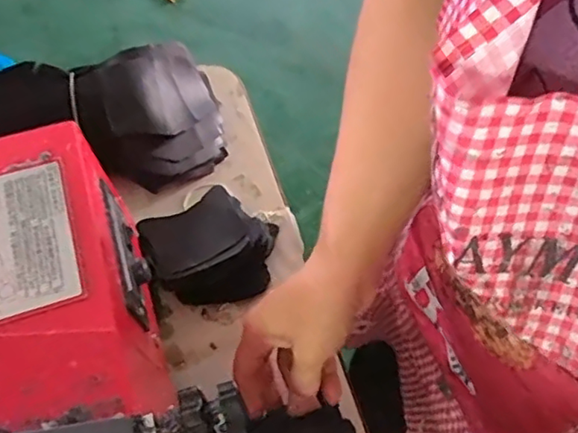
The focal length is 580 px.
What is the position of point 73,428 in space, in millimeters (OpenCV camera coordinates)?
(-103, 102, 291)

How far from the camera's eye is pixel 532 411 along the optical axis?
14.63 inches

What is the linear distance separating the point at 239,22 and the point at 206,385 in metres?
1.352

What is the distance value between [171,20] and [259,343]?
1.475 metres

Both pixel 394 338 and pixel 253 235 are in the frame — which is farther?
pixel 394 338

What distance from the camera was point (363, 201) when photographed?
383 mm

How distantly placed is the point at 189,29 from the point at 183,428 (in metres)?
1.518

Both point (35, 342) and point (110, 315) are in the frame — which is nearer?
point (35, 342)

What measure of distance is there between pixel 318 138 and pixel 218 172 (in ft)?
2.905

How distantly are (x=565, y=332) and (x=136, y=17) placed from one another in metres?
1.633

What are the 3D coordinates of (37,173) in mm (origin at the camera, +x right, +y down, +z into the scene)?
(-162, -28, 392)

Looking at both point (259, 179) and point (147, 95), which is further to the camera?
point (259, 179)

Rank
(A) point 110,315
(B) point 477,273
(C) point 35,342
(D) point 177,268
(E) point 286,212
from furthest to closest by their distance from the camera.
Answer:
(E) point 286,212, (D) point 177,268, (A) point 110,315, (C) point 35,342, (B) point 477,273

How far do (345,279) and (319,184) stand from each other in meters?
1.040

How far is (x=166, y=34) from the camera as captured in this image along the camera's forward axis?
1687 mm

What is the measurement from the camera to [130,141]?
1.768 feet

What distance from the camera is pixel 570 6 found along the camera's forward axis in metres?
0.196

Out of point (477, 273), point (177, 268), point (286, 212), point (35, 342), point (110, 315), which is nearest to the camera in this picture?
point (477, 273)

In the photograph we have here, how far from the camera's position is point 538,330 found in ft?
0.843

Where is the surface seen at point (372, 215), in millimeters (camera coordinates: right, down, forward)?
(55, 0, 382)

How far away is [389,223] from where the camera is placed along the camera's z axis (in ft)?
1.267

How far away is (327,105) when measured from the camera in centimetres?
151.5

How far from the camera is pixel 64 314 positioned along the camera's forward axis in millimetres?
344
